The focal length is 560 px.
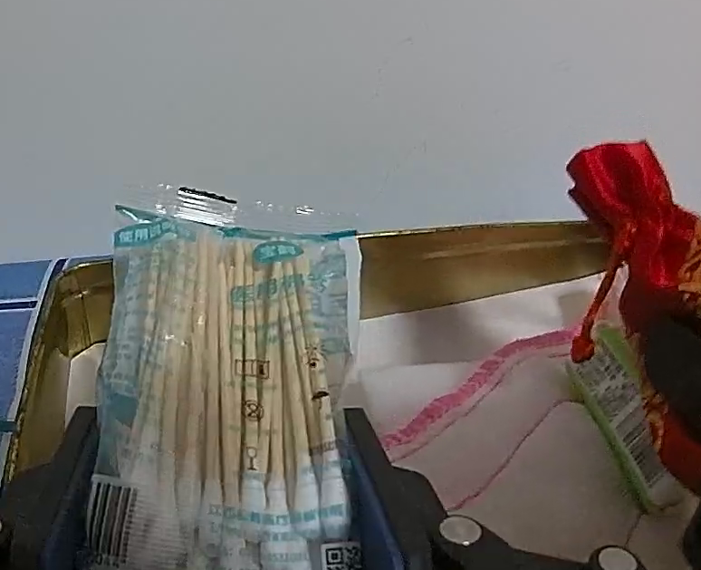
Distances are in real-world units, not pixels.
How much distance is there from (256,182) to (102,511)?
0.218m

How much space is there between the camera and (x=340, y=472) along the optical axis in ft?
0.315

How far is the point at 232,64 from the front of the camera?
0.238 m

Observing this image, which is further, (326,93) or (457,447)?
(326,93)

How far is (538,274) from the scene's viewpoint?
0.889 feet

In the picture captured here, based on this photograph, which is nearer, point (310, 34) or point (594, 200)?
point (594, 200)

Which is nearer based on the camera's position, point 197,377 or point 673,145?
point 197,377

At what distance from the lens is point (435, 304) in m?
0.256

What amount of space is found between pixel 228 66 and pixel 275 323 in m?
0.166

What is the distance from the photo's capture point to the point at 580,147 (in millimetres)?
329

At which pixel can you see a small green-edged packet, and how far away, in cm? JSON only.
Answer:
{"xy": [619, 414], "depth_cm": 15.2}

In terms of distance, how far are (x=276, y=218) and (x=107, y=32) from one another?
14.2cm

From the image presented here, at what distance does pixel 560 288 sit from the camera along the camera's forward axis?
27.5cm

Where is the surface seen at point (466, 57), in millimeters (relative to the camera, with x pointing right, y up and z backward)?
(65, 115, -270)

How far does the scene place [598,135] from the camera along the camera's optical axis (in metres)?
0.327

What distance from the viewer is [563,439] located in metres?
0.155

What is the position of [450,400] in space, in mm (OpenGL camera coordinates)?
(32, -36, -172)

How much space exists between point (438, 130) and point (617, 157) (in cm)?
14.7
